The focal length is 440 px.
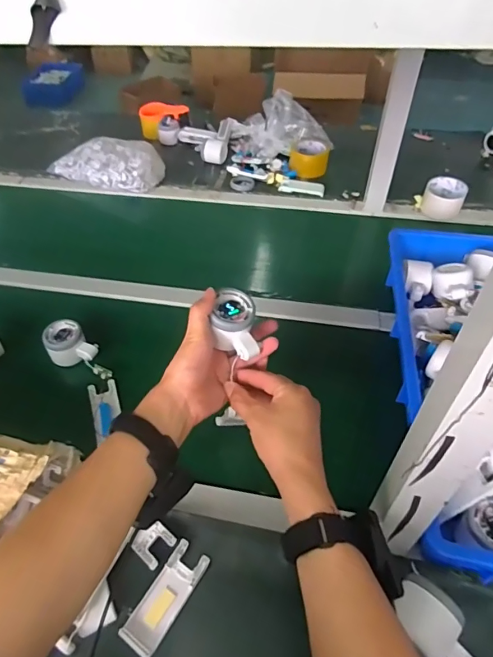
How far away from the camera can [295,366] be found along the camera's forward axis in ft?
2.199

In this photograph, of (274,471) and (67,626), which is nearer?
(67,626)

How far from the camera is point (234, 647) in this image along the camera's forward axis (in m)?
0.493

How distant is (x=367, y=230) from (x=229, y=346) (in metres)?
0.675

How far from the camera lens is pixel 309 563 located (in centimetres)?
38.5

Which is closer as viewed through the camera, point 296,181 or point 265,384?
point 265,384

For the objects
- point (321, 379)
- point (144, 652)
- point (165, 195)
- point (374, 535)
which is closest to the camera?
point (374, 535)

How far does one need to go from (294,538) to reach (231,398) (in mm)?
150

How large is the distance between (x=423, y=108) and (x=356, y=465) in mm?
1101

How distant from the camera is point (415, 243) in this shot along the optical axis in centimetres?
79.8

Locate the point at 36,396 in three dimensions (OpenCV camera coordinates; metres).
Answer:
(-0.333, 0.107, 0.694)

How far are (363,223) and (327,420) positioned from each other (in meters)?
0.581

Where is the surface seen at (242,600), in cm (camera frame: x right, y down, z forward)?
(-0.6, 30.5, 52.2)

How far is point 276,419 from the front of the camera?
0.445 m

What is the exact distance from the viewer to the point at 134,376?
0.718m

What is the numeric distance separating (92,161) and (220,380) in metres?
0.854

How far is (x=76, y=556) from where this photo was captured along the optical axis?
0.345 m

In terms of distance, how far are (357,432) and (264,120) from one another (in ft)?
2.986

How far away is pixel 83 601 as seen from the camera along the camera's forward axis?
0.348 m

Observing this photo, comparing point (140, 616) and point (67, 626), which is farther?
point (140, 616)

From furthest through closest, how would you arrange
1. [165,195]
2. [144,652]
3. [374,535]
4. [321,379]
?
[165,195]
[321,379]
[144,652]
[374,535]

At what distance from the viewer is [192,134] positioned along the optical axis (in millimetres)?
1272

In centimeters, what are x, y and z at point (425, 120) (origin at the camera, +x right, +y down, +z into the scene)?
(51.8, -60.6, 128.2)
